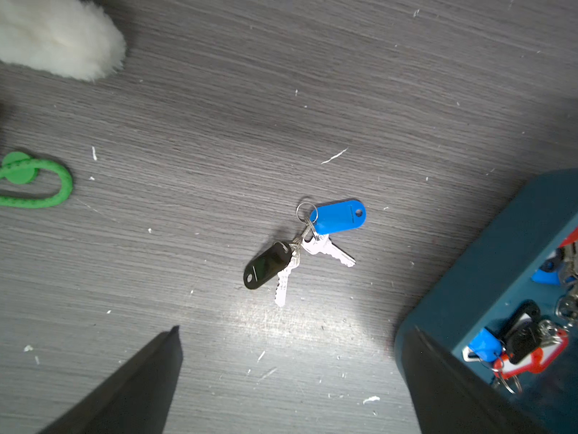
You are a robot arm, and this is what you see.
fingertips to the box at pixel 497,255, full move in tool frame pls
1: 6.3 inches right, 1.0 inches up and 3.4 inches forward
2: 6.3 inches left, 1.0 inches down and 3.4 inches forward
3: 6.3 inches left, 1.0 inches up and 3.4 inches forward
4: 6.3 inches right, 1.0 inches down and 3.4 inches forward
4

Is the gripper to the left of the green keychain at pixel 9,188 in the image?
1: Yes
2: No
2

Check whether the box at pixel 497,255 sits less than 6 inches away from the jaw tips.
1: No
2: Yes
1

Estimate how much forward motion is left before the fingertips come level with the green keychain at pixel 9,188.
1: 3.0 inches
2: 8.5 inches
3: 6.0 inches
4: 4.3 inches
4

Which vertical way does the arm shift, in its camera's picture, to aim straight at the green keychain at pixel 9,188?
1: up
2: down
1

